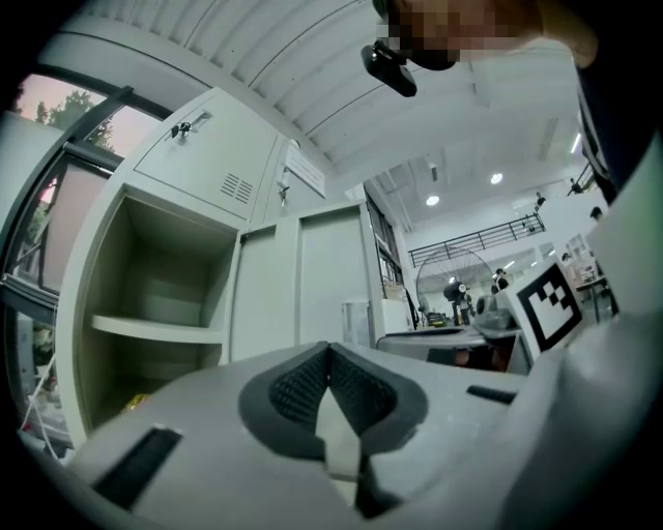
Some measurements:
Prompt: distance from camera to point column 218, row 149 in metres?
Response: About 0.270 m.

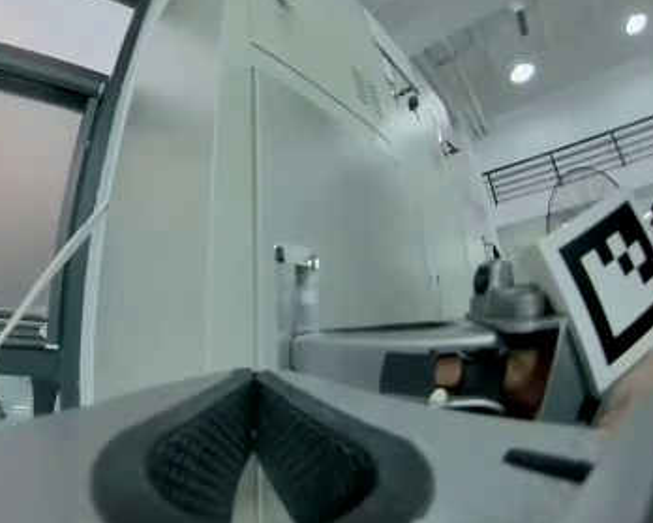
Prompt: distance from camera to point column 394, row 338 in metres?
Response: About 0.133 m.

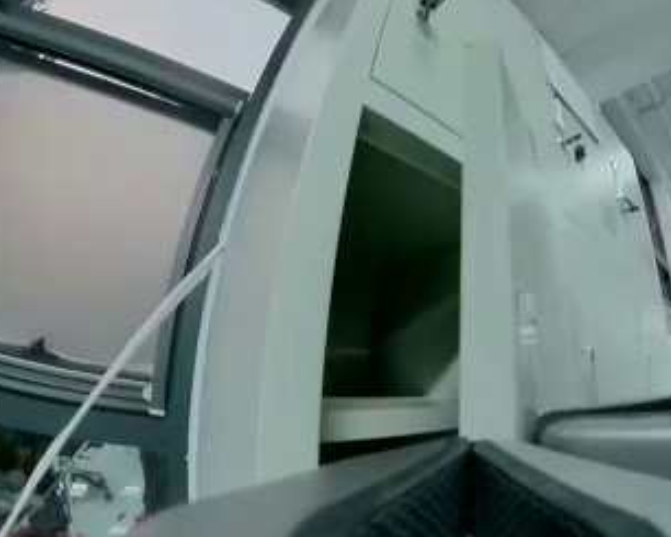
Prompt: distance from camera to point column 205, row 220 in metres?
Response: About 0.844 m.

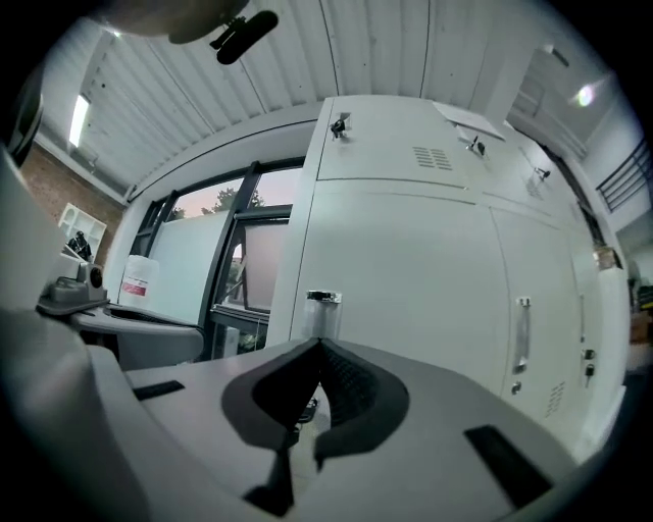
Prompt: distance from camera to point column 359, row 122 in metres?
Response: About 0.275 m.

